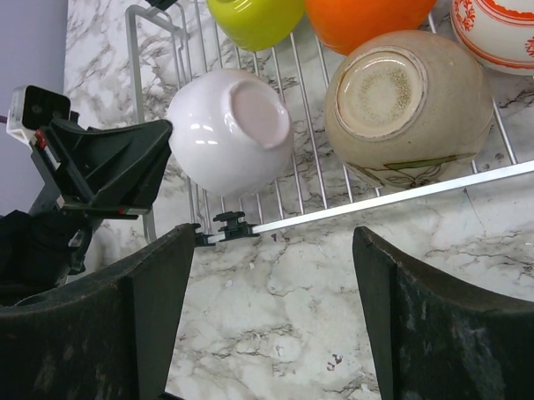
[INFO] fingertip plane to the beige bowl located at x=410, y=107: 3.4 inches
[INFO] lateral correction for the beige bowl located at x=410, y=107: right by 3.1 inches
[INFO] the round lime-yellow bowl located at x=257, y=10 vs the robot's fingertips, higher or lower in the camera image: higher
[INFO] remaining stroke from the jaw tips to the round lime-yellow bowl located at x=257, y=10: 9.4 inches
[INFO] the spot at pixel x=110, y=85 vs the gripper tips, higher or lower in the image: higher
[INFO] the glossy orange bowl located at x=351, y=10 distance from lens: 9.9 inches
